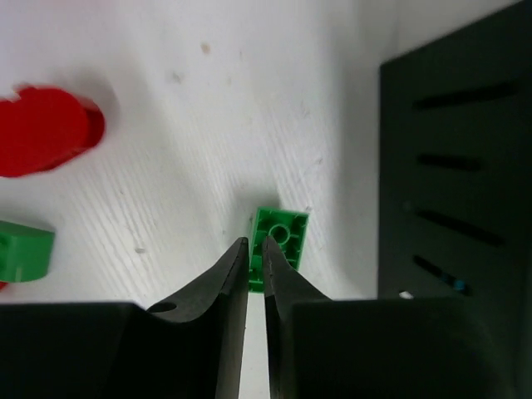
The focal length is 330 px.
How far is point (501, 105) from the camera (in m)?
0.13
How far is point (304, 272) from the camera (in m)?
0.10
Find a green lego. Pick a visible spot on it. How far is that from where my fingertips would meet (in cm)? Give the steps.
Where the fingertips would meet: pixel (256, 244), depth ≈ 14.9 cm
Green lego: pixel (25, 245), depth ≈ 20.3 cm
Ahead = object depth - fingertip depth = 20.3 - 14.9 = 5.4 cm
Right of the fingertips ≈ -14.6 cm
Down from the fingertips ≈ 0.8 cm
Straight-line distance = sqrt(ahead^2 + right^2 + down^2) = sqrt(5.4^2 + (-14.6)^2 + 0.8^2) = 15.6 cm
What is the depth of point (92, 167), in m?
0.21
